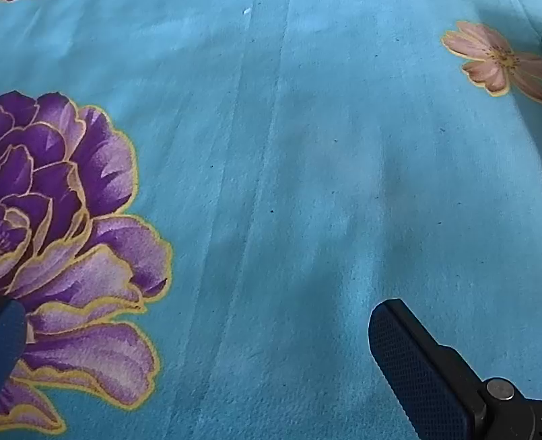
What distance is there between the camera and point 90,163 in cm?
16.8

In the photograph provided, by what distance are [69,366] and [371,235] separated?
122 millimetres

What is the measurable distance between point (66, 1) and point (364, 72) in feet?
0.684

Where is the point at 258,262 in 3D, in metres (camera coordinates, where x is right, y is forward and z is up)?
(-0.004, 0.151, -0.015)

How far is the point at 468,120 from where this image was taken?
0.188 metres

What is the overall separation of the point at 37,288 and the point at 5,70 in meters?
0.147

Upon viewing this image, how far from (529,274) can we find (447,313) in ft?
0.148

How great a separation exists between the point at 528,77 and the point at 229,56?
0.183 m

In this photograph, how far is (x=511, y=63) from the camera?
0.701 ft

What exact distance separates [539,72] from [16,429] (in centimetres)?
32.5

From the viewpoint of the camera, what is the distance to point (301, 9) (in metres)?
0.227

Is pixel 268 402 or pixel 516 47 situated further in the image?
pixel 516 47

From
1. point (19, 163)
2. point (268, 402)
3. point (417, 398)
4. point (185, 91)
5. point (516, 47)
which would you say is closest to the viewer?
point (417, 398)

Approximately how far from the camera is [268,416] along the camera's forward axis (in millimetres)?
125

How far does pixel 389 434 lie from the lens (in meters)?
0.122

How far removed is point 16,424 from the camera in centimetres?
11.4

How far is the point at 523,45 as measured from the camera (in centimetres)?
22.5

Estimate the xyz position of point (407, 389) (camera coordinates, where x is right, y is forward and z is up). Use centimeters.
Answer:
(3.5, 9.4, -4.2)

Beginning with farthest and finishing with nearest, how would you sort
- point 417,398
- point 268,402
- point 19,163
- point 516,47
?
1. point 516,47
2. point 19,163
3. point 268,402
4. point 417,398

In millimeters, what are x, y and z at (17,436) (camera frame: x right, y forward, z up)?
(-84, 112, -81)

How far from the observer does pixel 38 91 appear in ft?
0.624

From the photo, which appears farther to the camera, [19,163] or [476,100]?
[476,100]

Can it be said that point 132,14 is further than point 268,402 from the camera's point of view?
Yes
